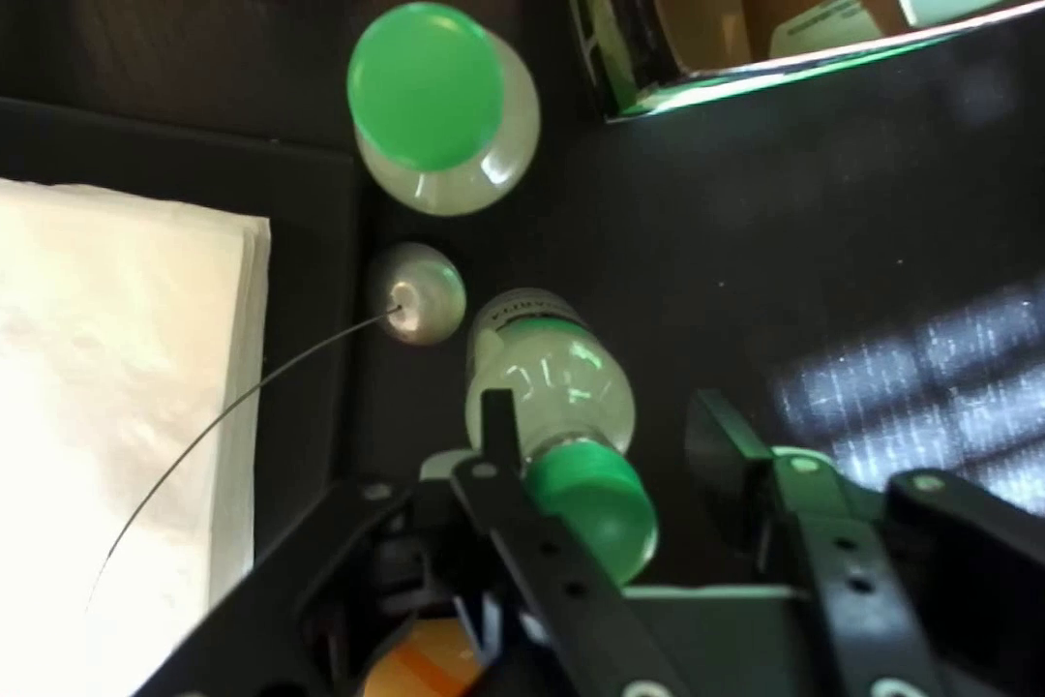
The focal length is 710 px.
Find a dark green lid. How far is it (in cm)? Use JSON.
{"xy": [423, 66], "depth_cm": 11.5}
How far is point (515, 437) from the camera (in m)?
0.14
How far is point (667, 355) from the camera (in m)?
0.29
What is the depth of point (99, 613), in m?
0.24
